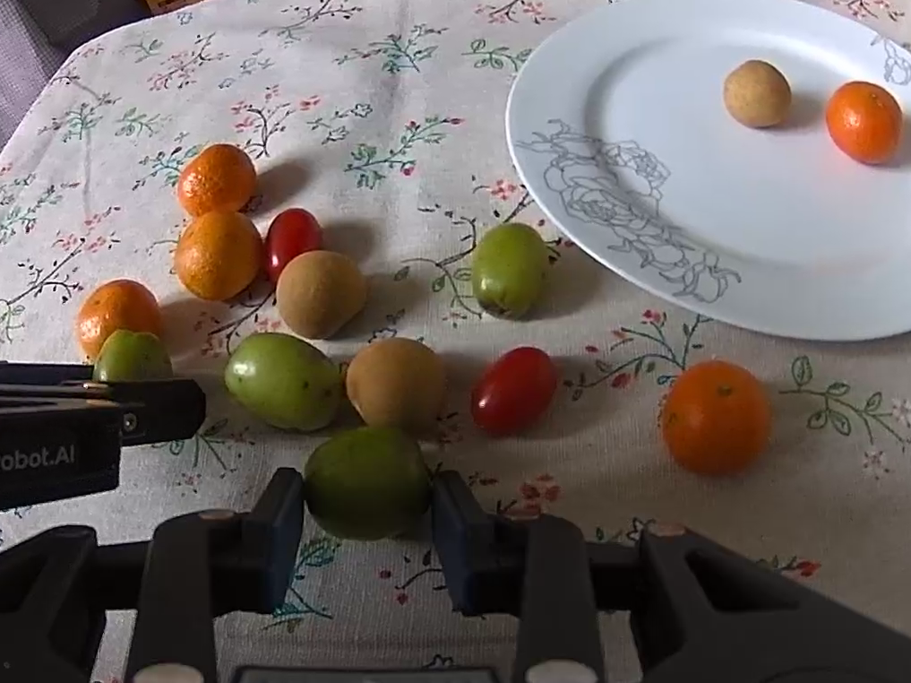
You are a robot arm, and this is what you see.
The width of the cherry tomato at [514, 391] is 3 cm.
Taking depth into account, the green fruit at [365, 484] and the cherry tomato at [514, 391] are 6 cm apart.
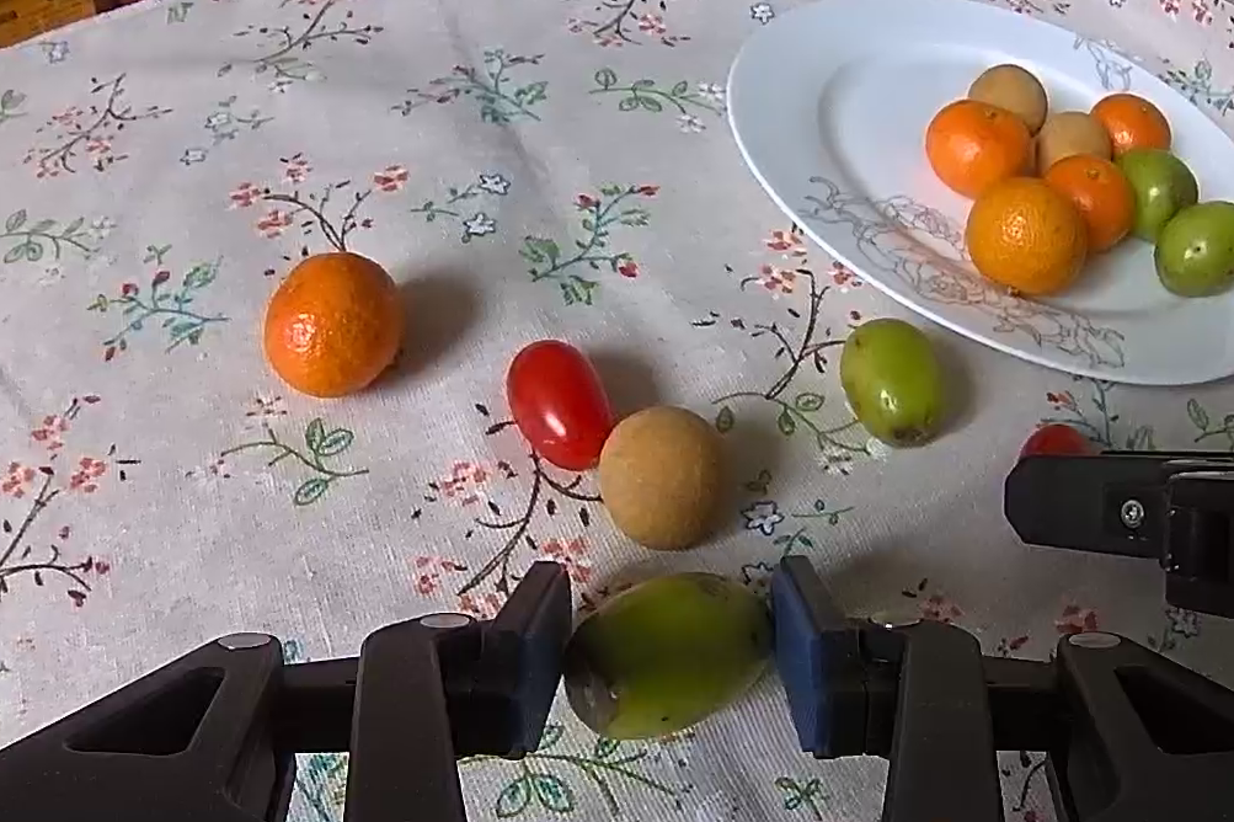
The width of the red cherry tomato at [555, 395] is 2 cm.
Taking depth into account, the red cherry tomato at [555, 395] and the oval green fruit at [678, 646] are 7 cm apart.
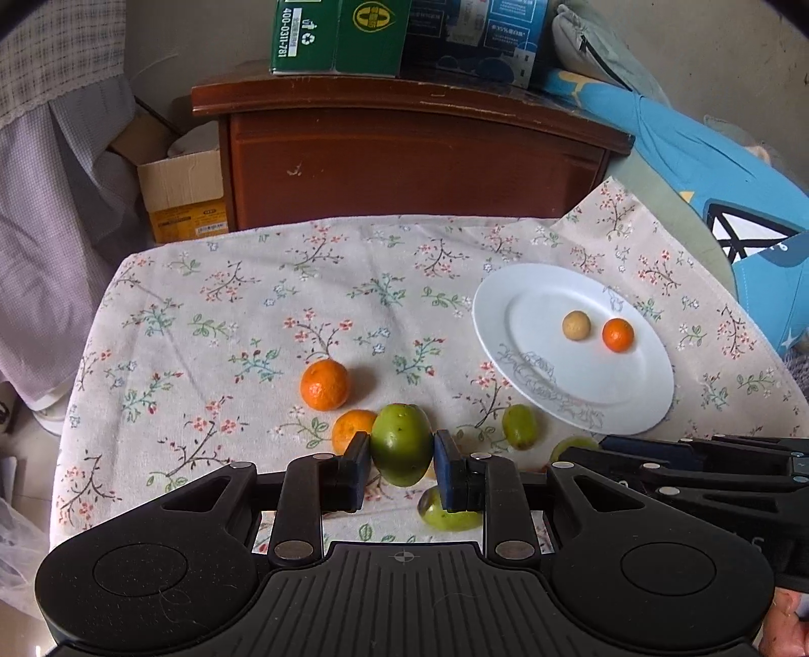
The width of the tangerine at [324, 382] is 3 cm.
Taking depth into account, the tangerine at [324, 382] and the green fruit at [400, 432] are 10 cm apart.
